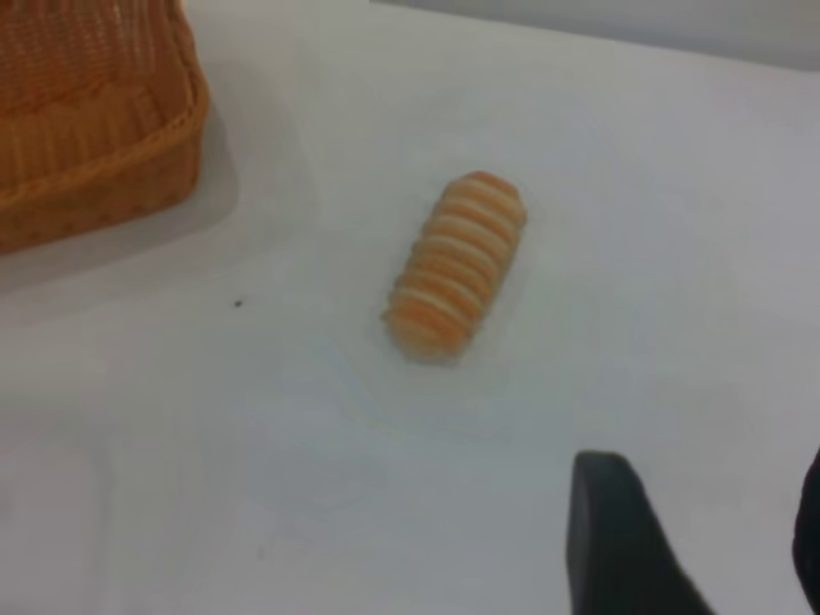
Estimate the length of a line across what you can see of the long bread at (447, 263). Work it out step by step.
True span ≈ 6.2 cm
Endpoints: (413, 247), (498, 288)
Span in the image = sqrt((498 - 413)^2 + (288 - 247)^2) = 94 px
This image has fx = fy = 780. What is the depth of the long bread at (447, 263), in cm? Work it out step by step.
Distance from the camera = focal length * true span / span in the image = 780 * 6.2 / 94 = 51.4 cm
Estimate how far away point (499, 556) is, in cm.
44.3
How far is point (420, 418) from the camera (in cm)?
48.9
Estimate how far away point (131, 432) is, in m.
0.49
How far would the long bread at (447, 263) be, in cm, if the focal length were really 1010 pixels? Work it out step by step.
Distance from the camera = focal length * true span / span in the image = 1010 * 6.2 / 94 = 66.6 cm
